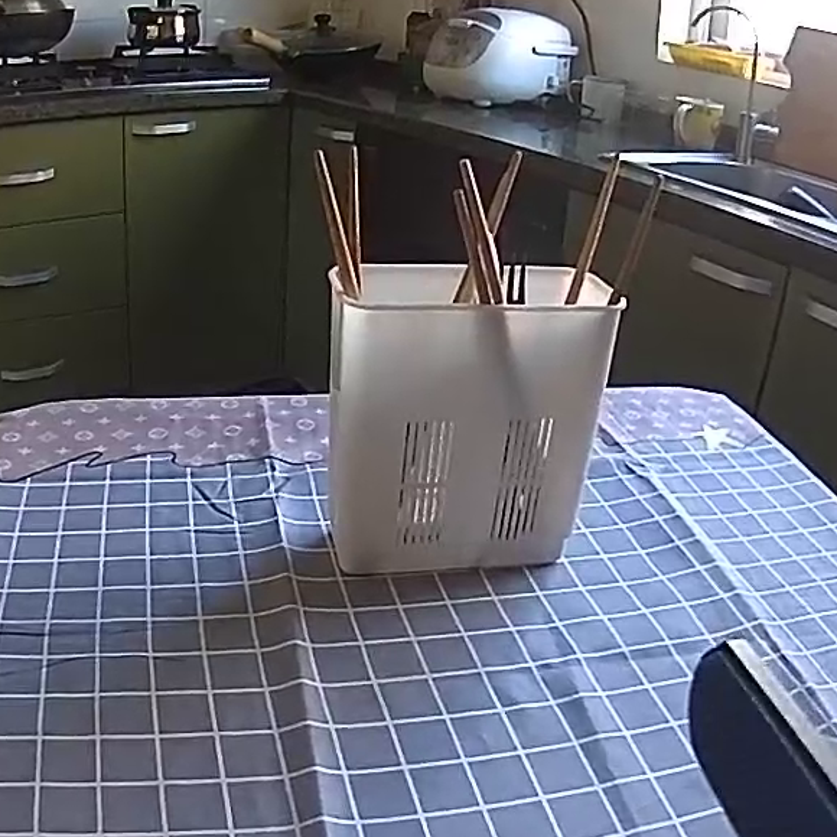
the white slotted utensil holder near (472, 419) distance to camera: 43.8 centimetres
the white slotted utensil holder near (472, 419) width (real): 13.8 centimetres
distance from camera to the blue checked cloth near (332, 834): 32.1 centimetres
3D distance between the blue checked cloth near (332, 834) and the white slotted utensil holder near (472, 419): 21.2 centimetres
